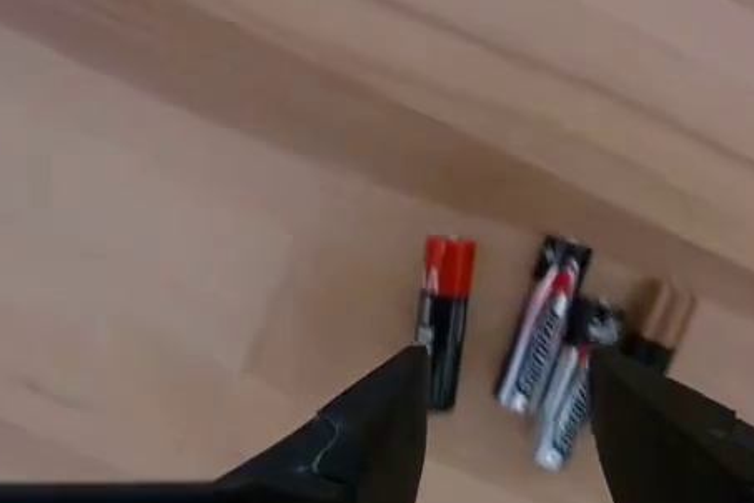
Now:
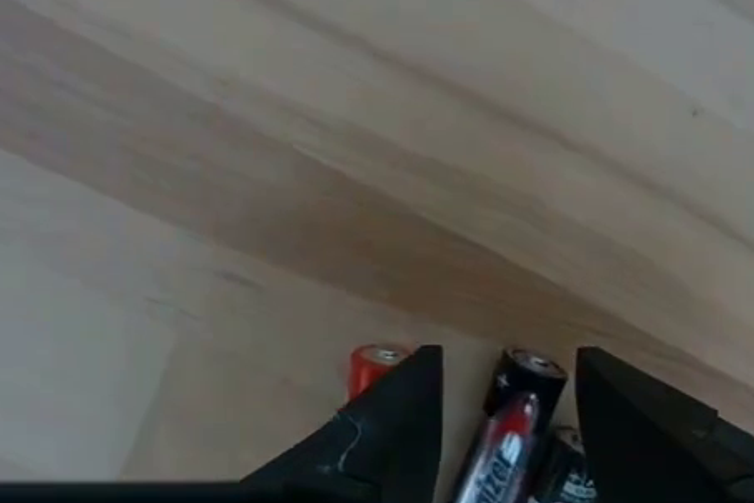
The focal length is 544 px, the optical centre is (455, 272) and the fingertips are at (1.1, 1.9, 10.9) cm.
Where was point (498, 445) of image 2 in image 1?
[547, 302]
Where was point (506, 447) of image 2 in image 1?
[554, 302]
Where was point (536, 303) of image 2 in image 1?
[565, 200]
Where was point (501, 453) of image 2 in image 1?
[551, 307]
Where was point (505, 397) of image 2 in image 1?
[549, 265]
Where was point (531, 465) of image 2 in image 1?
[569, 319]
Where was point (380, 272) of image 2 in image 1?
[442, 180]
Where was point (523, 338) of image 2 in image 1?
[556, 228]
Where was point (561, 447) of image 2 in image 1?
[590, 302]
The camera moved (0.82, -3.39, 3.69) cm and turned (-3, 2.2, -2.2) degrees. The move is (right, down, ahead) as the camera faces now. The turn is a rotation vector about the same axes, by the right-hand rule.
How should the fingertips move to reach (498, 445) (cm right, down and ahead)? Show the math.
Match in image 1: (547, 302)
Lens distortion: small
Without the rotation = (547, 302) rotated by (3, -2.2, 2.2) degrees = (525, 276)
Shift in y = 276 - 445 = -169 px
Pixels from centre = 276 - 272 = 4 px
Depth = (focal length * move down - pixels from centre * move ahead) / shift = (544 * (-3.39) - 4 * 3.69) / (-169) = (-1844.16 - 14.76) / (-169) = -1858.92 / (-169) = 11.0 cm
Right of the camera = (x - centre x) * depth / focal length = (498 - 455) * 11.0 / 544 = 0.9 cm
Down from the camera = (y - centre y) * depth / focal length = (445 - 272) * 11.0 / 544 = 3.5 cm
From the fingertips = (right, down, depth) - fingertips = (0.9, 3.5, 11.0) - (1.1, 1.9, 10.9) = (-0.2, 1.6, 0.1) cm
Between the fingers? maybe
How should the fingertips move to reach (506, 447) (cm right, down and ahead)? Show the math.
Match in image 1: (554, 302)
Lens distortion: small
Without the rotation = (554, 302) rotated by (3, -2.2, 2.2) degrees = (532, 277)
Shift in y = 277 - 447 = -170 px
Pixels from centre = 277 - 272 = 5 px
Depth = (focal length * move down - pixels from centre * move ahead) / shift = (544 * (-3.39) - 5 * 3.69) / (-170) = (-1844.16 - 18.45) / (-170) = -1862.61 / (-170) = 11.0 cm
Right of the camera = (x - centre x) * depth / focal length = (506 - 455) * 11.0 / 544 = 1.0 cm
Down from the camera = (y - centre y) * depth / focal length = (447 - 272) * 11.0 / 544 = 3.5 cm
From the fingertips = (right, down, depth) - fingertips = (1.0, 3.5, 11.0) - (1.1, 1.9, 10.9) = (-0.1, 1.6, 0.1) cm
Between the fingers? maybe
